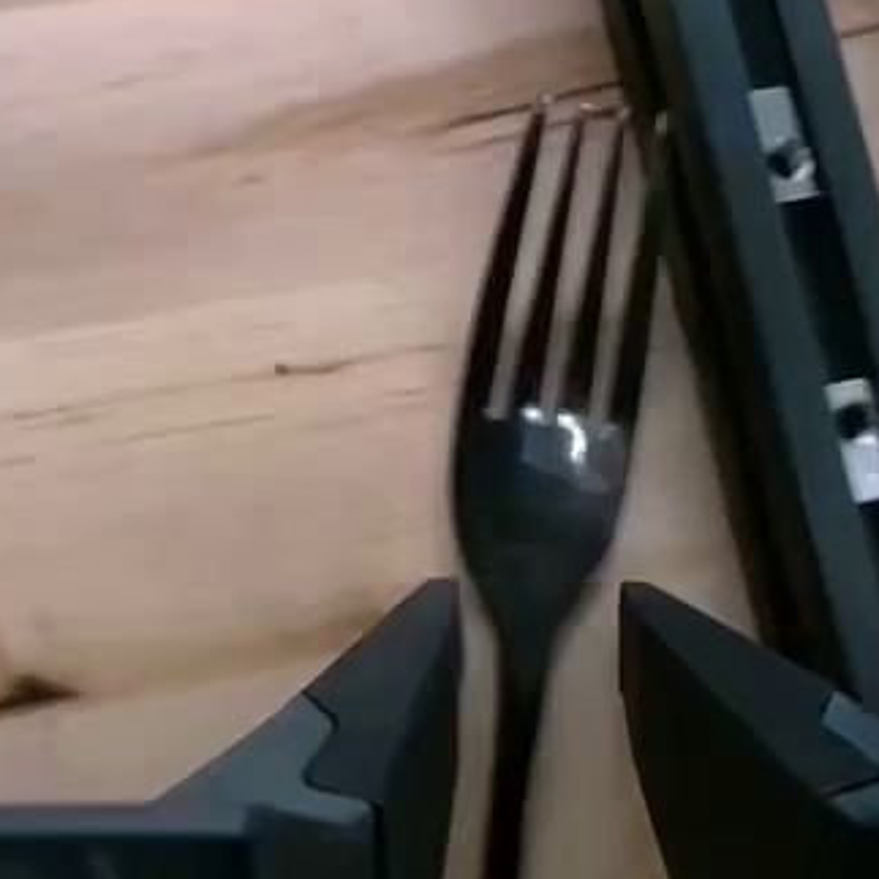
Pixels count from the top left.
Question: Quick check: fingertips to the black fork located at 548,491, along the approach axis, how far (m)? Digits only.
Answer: 0.008

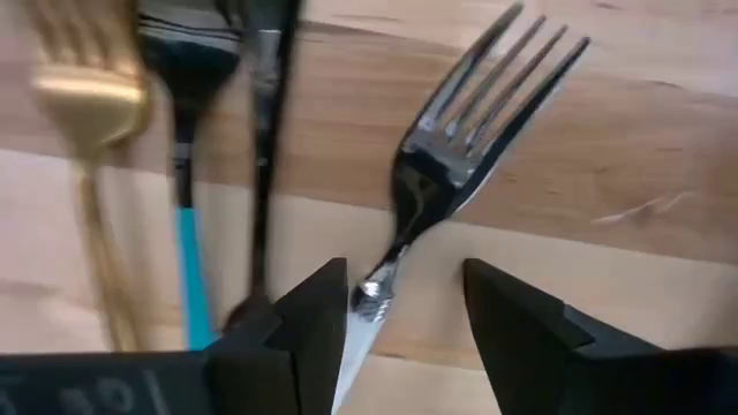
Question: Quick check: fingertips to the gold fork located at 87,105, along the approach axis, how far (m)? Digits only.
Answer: 0.006

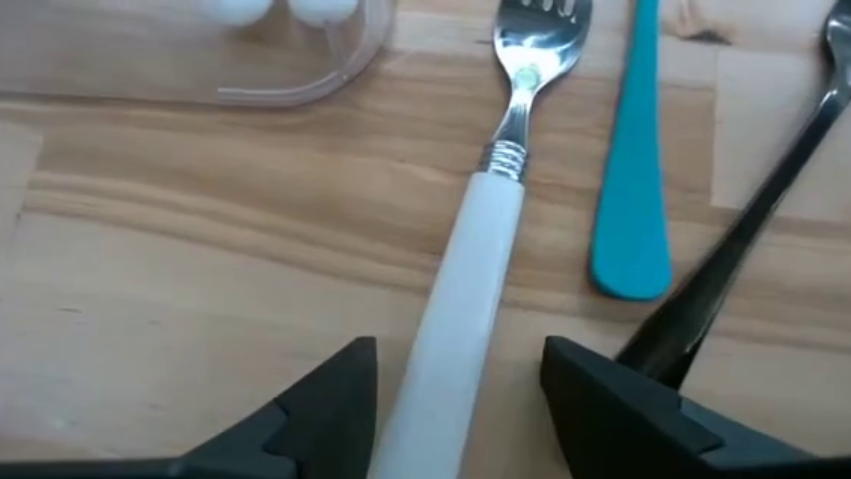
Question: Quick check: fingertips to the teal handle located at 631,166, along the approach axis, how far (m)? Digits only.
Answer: 0.024

